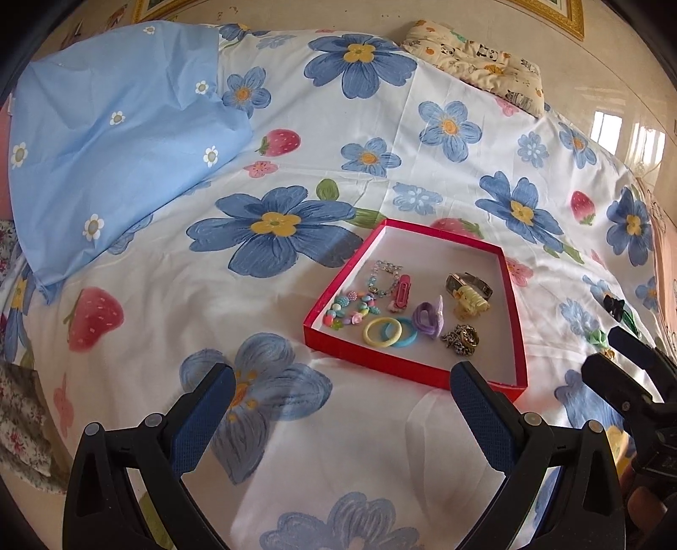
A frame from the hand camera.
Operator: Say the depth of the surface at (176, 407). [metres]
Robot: approx. 0.067 m
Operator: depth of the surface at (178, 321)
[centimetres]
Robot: approx. 23.7 cm
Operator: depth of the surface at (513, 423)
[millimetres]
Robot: approx. 61 mm
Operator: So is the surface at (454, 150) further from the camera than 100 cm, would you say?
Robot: no
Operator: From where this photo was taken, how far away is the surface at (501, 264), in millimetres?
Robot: approx. 355 mm
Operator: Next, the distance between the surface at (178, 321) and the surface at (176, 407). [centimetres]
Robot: approx. 20.8 cm
